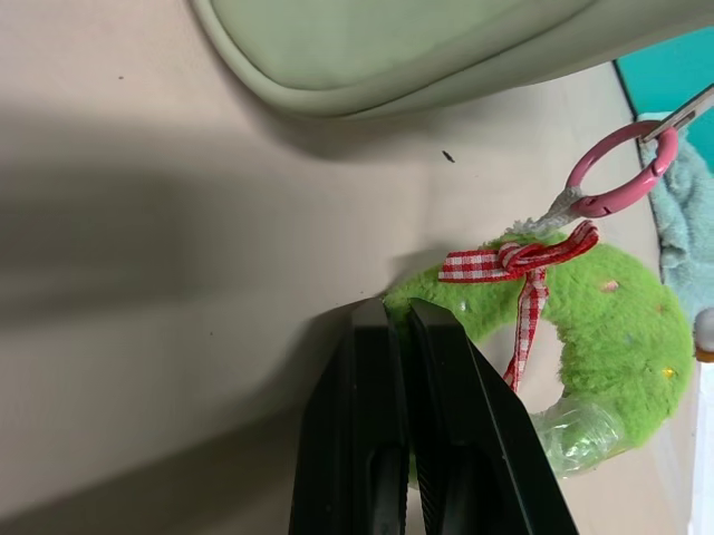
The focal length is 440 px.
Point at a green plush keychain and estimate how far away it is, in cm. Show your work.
Location: (620, 323)
Endpoints: (483, 248), (647, 439)
Size in pixels = sqrt((647 - 483)**2 + (439 - 248)**2) = 252 px
Actual size ~ 6.3 cm
Distance = focal length * actual size / size in pixels = 440 * 6.3 / 252 = 11.0 cm
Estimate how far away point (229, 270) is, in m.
0.081
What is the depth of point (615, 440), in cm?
10.5
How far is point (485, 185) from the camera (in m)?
0.155
